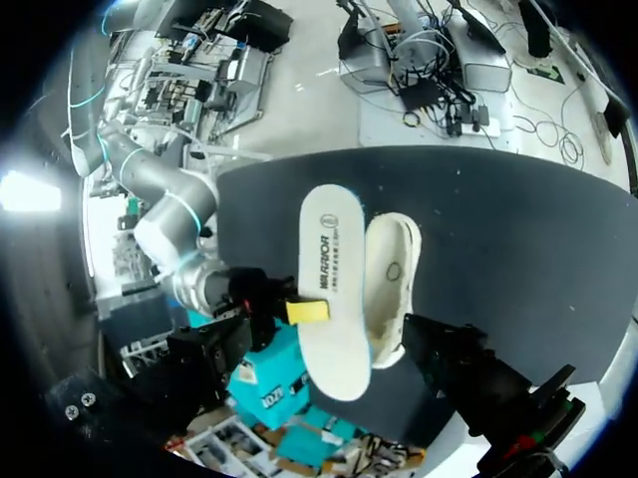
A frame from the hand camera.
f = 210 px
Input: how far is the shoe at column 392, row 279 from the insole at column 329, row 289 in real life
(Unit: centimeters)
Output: roughly 15.9 centimeters
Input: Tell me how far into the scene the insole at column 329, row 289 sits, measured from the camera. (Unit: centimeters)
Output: roughly 19.4 centimeters
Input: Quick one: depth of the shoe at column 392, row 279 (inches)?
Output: roughly 12.4 inches
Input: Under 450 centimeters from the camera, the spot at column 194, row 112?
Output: yep
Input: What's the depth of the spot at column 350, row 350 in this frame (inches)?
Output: roughly 7.6 inches
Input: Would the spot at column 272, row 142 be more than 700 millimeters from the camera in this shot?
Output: yep
